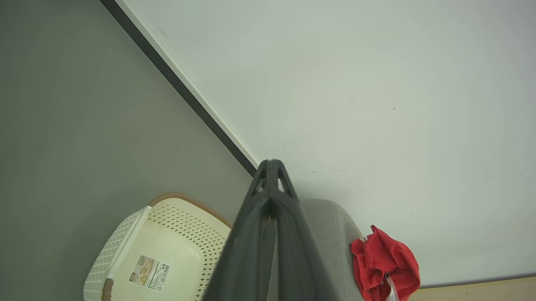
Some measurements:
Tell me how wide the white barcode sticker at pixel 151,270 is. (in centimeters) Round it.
8 centimeters.
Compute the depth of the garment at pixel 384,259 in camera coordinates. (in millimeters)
559 millimeters.
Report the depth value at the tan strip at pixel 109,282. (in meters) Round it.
0.28 meters.
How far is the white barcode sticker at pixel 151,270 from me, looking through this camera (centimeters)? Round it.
47 centimeters.
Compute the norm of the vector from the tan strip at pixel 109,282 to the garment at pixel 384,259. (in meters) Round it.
0.63 meters.
